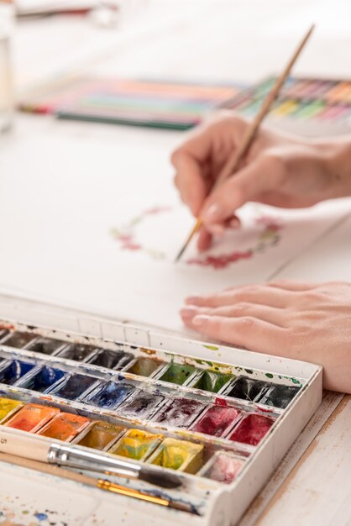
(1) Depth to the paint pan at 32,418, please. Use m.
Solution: about 0.616 m
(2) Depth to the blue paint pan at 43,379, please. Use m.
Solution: about 0.652 m
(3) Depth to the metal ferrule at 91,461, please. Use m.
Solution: about 0.576 m
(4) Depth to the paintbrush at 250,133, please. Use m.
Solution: about 0.831 m
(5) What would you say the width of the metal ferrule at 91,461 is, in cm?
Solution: about 0.8 cm
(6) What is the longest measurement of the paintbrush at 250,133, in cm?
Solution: about 17.0 cm
